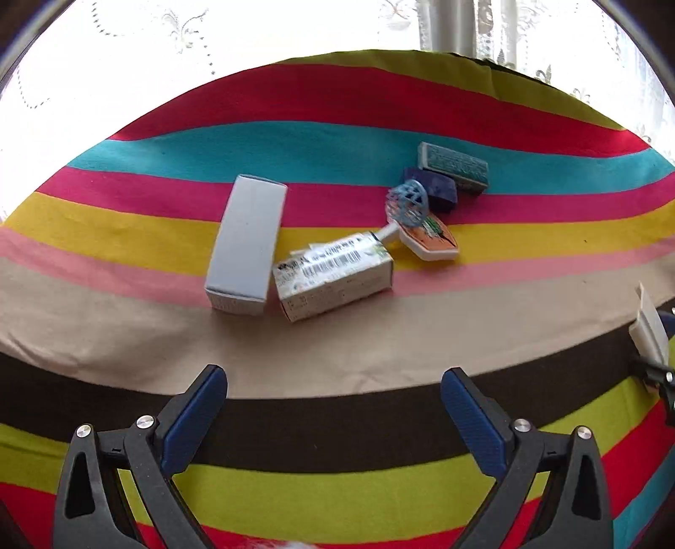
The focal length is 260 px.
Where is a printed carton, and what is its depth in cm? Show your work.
Pixel: (333, 275)
Edges: (278, 293), (388, 253)
Size in the image = √((388 - 278)² + (293 - 253)²) = 117 px
True size ≈ 7.1 cm
Distance = focal length · true size / size in the image = 260 · 7.1 / 117 = 15.8 cm
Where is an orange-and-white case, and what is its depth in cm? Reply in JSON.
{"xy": [430, 241], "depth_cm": 17.5}
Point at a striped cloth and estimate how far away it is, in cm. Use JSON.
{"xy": [338, 139], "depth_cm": 21.2}
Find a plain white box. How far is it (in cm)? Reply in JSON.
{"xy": [246, 243], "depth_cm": 14.7}
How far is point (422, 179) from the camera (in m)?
0.196
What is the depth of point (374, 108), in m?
0.204
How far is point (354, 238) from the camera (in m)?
0.170
